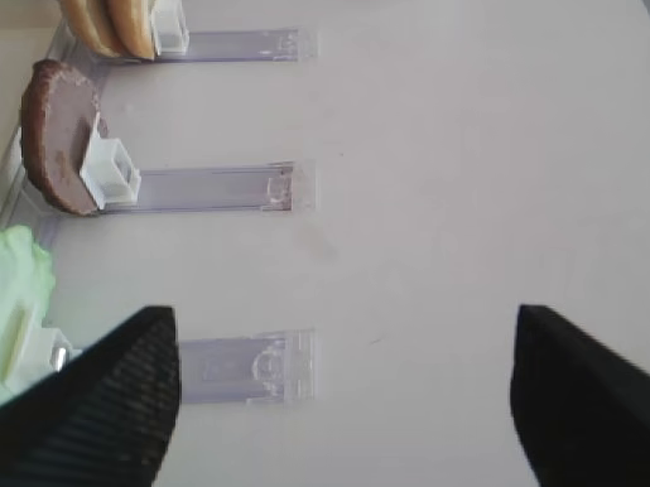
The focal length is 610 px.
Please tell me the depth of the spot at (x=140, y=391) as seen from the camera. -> 102 millimetres
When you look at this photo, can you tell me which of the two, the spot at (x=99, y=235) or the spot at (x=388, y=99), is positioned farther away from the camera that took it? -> The spot at (x=388, y=99)
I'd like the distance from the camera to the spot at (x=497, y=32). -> 470 millimetres
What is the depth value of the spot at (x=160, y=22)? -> 423 millimetres
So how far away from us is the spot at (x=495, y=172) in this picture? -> 383 millimetres
